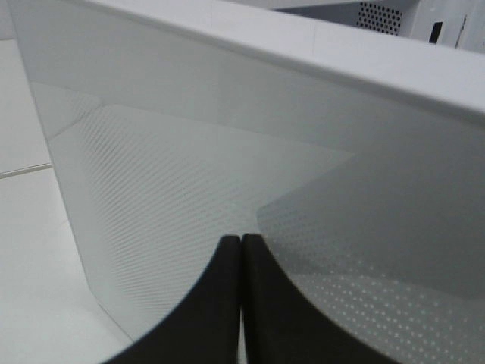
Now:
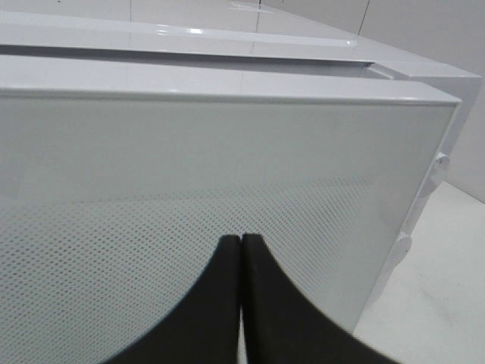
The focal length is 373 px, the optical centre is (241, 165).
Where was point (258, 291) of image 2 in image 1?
on the gripper
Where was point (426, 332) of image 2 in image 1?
out of view
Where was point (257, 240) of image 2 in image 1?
on the gripper
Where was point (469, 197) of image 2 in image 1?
out of view
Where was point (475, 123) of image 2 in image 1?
out of view
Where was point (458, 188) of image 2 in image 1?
out of view
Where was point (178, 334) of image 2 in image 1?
on the gripper
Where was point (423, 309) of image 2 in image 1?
out of view
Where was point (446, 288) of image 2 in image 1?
out of view
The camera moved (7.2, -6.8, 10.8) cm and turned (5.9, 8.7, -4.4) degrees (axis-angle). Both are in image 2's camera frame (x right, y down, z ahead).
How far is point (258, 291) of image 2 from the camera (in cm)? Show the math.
Match in image 1: it moves with the camera, so can't triangulate
Depth by eye ≈ 8.4 cm
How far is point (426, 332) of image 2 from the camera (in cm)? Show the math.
Match in image 1: out of view, so can't triangulate
Depth by eye ≈ 36.2 cm
